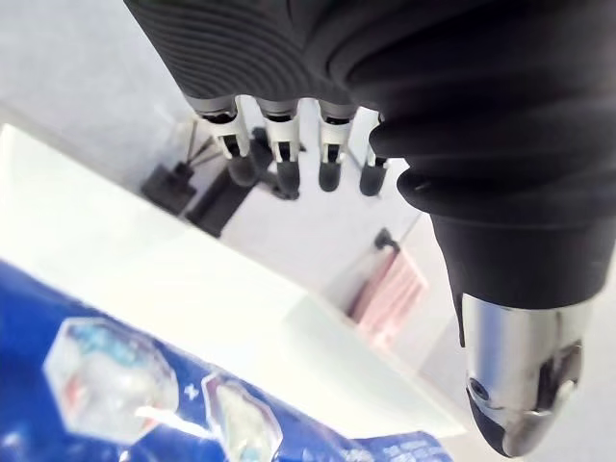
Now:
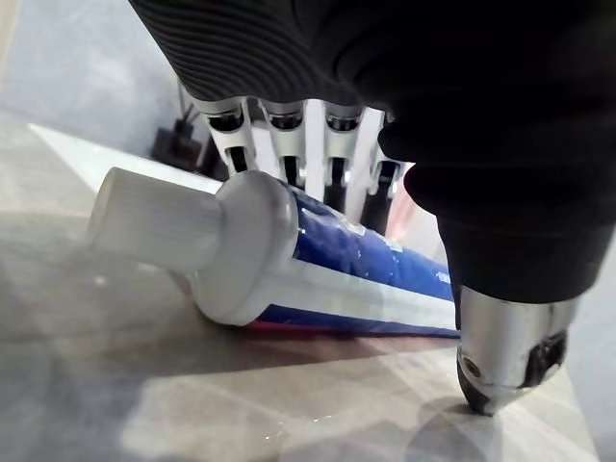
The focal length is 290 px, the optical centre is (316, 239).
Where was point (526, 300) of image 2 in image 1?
on the gripper
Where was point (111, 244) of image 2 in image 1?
out of view
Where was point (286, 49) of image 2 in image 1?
on the gripper
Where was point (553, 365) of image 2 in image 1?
on the gripper
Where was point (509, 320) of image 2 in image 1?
moved
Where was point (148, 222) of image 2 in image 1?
out of view
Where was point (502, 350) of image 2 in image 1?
moved
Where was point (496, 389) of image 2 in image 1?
on the gripper
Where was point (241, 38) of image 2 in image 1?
on the gripper
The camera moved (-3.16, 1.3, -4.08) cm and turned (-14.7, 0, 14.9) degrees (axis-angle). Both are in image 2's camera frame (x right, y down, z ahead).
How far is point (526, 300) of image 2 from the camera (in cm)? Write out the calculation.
In image 1: it moves with the camera, so can't triangulate
Depth by eye ≈ 7.7 cm
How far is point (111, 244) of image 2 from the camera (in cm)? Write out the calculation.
In image 1: out of view, so can't triangulate
Depth by eye ≈ 7.7 cm
